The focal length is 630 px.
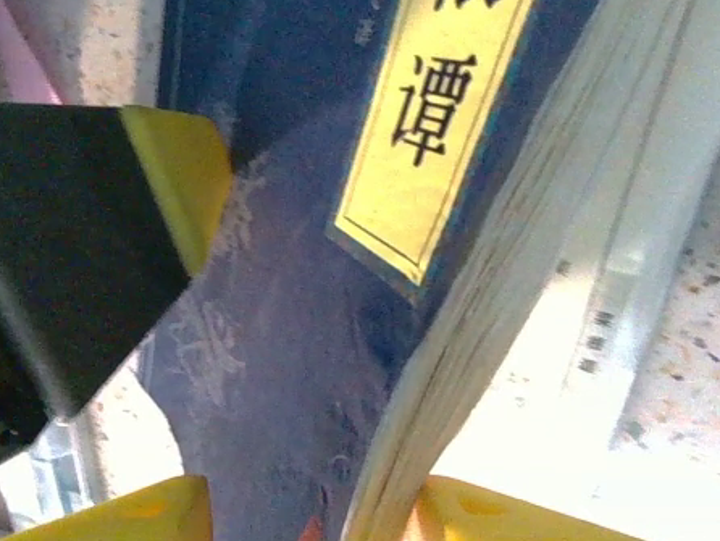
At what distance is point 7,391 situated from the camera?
0.105 m

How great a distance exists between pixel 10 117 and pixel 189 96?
2.80 inches

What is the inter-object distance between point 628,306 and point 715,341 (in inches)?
0.64

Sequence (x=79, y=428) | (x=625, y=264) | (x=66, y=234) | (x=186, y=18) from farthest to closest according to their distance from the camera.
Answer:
(x=79, y=428)
(x=186, y=18)
(x=625, y=264)
(x=66, y=234)

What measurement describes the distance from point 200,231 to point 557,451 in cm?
9.2

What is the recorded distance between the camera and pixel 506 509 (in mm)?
79

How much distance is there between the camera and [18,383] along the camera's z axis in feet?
0.346

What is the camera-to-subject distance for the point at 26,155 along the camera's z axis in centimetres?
9.9

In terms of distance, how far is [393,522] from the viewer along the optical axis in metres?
0.091

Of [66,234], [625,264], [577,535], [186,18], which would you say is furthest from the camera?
[186,18]

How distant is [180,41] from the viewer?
16.6 cm

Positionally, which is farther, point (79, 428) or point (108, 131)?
point (79, 428)

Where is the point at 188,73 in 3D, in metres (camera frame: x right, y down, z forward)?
(-0.046, -0.052, 0.164)

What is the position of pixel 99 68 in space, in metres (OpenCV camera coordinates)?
(-0.079, -0.061, 0.185)

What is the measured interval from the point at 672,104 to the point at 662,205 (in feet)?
0.062

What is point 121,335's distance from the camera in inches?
4.39

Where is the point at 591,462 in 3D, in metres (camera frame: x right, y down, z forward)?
(0.050, 0.042, 0.143)

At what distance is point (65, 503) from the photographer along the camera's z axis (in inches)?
8.92

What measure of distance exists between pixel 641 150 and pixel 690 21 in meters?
0.023

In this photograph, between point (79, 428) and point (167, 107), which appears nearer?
point (167, 107)

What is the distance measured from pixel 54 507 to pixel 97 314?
0.527 ft

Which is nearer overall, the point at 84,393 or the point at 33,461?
the point at 84,393

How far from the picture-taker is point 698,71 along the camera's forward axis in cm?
11.9
